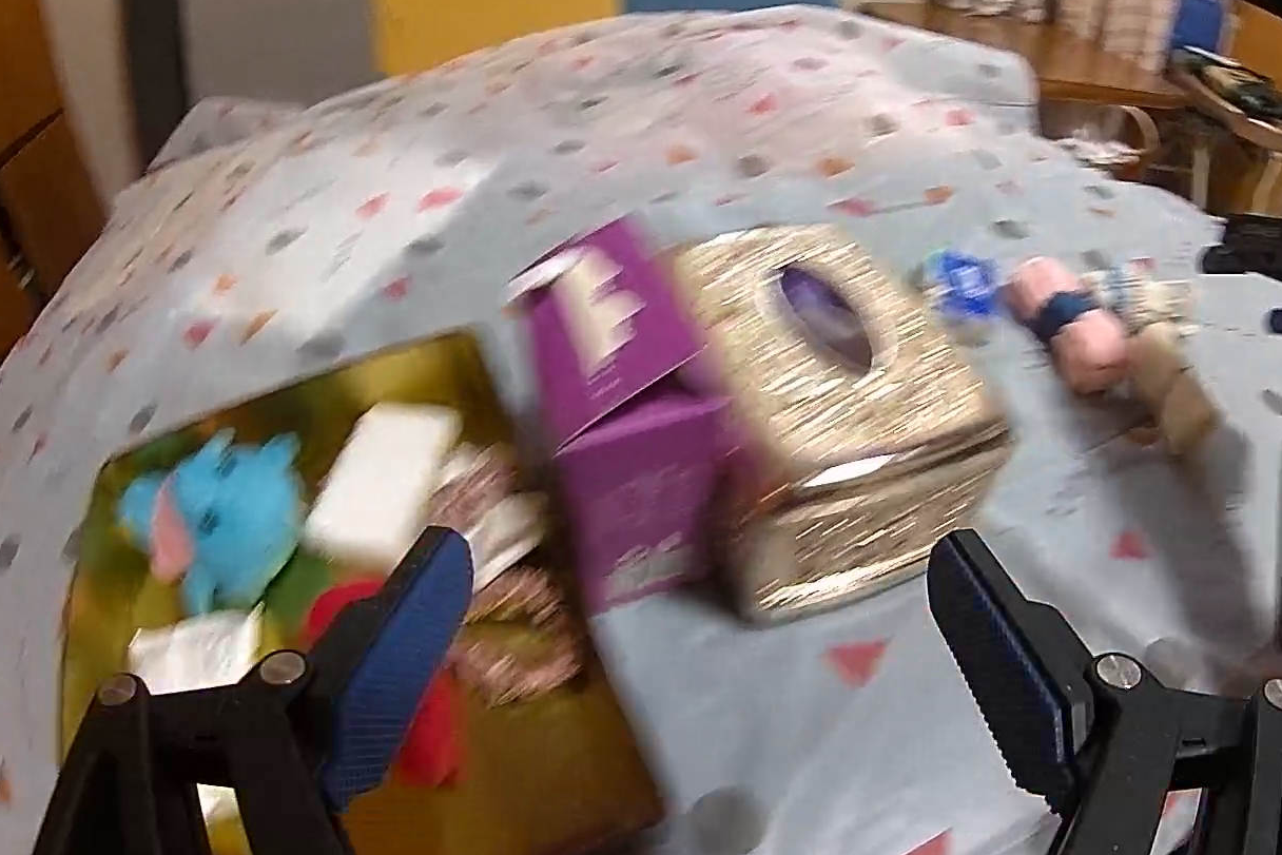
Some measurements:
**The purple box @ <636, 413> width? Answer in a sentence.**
The real-world width of the purple box @ <636, 413> is close to 6 centimeters.

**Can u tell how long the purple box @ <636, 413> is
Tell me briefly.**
End to end, the purple box @ <636, 413> spans about 16 centimeters.

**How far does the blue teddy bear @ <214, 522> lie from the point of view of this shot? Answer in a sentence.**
The camera is separated from the blue teddy bear @ <214, 522> by 24 centimeters.

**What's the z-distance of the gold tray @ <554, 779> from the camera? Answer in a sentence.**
Measured from the camera, the gold tray @ <554, 779> is 22 centimeters away.

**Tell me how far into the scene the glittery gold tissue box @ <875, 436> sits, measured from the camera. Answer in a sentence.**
Seen from the camera, the glittery gold tissue box @ <875, 436> lies at a depth of 23 centimeters.

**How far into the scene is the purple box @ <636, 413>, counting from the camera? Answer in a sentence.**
Along the camera's viewing axis, the purple box @ <636, 413> is 22 centimeters out.

